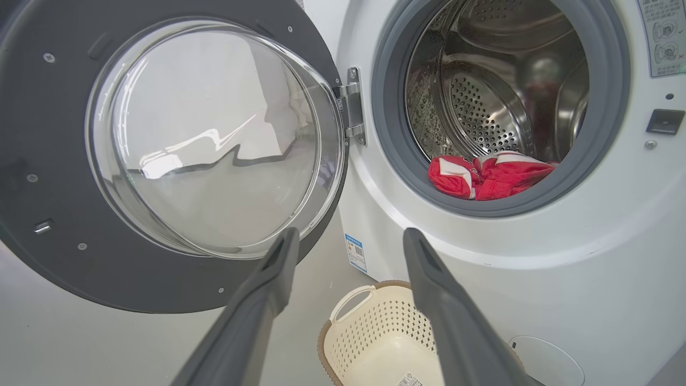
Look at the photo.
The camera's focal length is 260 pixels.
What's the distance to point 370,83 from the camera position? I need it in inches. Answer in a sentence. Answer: Point 370,83 lies at roughly 17.4 inches from the camera.
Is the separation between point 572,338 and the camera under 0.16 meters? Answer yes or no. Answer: no
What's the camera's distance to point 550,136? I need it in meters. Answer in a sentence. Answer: Point 550,136 appears at a camera distance of 0.570 meters.
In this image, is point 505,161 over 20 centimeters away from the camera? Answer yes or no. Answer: yes
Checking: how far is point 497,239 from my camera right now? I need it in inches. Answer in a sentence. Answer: From where the picture was taken, point 497,239 is about 15.1 inches away.
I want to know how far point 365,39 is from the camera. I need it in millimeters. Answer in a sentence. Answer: Point 365,39 lies at roughly 411 millimeters from the camera.
